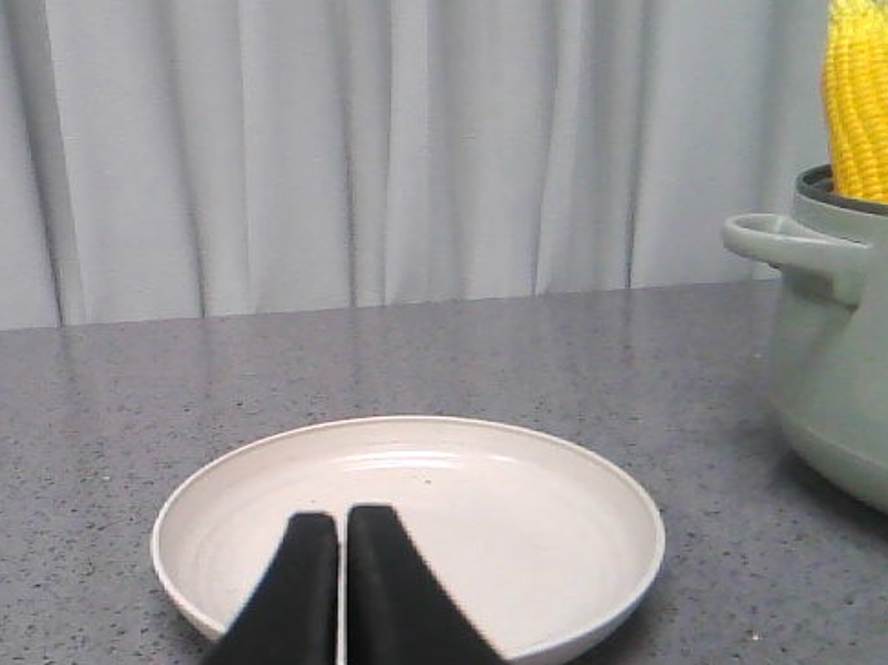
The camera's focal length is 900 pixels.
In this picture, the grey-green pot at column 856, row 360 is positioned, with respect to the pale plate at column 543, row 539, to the right.
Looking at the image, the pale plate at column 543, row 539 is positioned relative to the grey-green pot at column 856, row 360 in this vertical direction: down.
